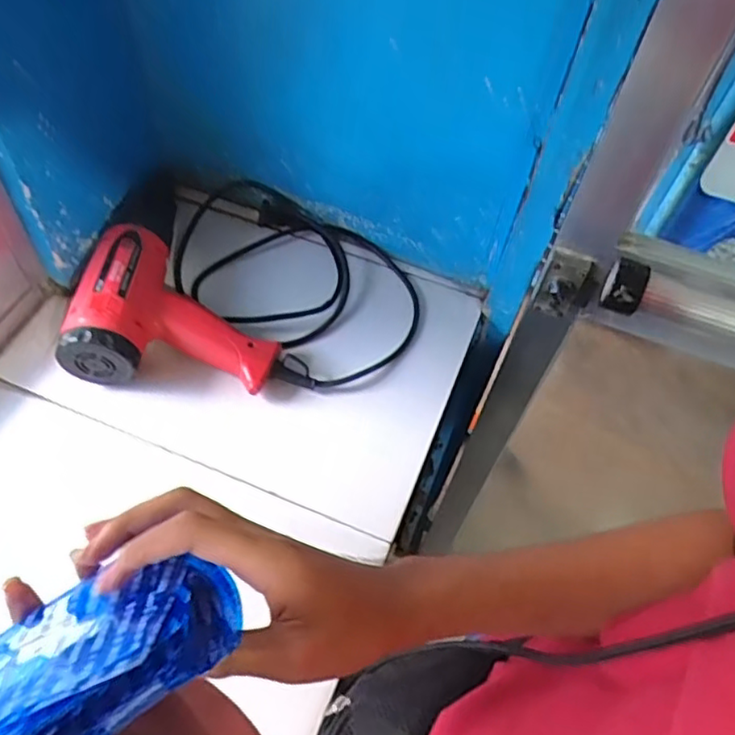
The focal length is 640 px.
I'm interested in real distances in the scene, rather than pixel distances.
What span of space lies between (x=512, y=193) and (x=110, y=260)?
37.5 cm

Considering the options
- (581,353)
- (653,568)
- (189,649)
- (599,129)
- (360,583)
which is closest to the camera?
(189,649)

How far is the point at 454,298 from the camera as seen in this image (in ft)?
2.34

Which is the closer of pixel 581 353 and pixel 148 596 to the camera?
pixel 148 596

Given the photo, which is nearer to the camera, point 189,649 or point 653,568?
point 189,649

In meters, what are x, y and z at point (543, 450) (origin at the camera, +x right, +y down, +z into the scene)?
(0.436, 0.205, 1.592)

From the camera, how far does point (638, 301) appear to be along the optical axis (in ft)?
1.63

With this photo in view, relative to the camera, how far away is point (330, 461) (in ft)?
1.95

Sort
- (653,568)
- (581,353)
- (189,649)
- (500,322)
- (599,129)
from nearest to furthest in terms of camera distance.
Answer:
(189,649) → (653,568) → (599,129) → (500,322) → (581,353)

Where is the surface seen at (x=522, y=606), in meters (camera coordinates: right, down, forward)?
(0.082, 0.126, 0.339)

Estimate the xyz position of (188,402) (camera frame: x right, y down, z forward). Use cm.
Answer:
(-16.9, 3.3, 60.6)

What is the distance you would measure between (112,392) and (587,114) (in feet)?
1.59

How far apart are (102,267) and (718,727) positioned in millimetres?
558

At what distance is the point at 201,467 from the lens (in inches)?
22.41

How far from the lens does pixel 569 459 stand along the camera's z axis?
5.223 feet

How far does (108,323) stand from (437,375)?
31.5cm

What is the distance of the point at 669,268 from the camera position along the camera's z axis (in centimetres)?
51.8

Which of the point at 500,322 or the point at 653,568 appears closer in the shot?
the point at 653,568

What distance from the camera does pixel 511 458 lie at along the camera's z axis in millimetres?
1564

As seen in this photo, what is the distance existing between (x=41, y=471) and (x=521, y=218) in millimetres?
492

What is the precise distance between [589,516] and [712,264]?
114.7 centimetres

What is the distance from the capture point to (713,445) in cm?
158.6

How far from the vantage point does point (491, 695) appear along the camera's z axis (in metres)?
0.38
